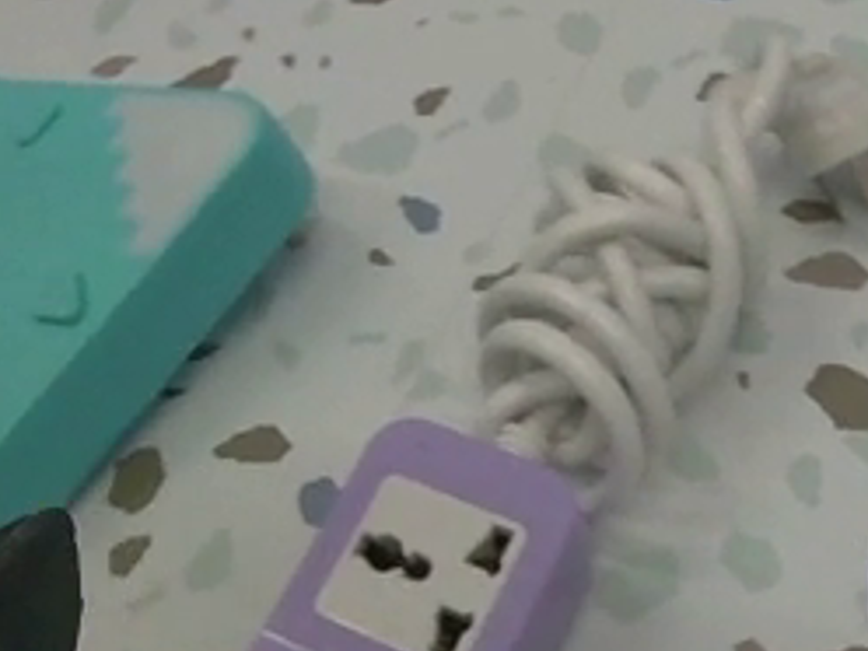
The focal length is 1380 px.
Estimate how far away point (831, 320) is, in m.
0.345
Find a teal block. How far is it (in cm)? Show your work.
Position in the image: (64, 236)
Edges: (90, 85), (90, 477)
Size in pixels = 477 - 85 = 392 px
True size ≈ 10.5 cm
Depth = focal length × true size / size in pixels = 1380 × 10.5 / 392 = 37.0 cm
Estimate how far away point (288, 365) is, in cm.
35.9
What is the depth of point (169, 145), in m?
0.343
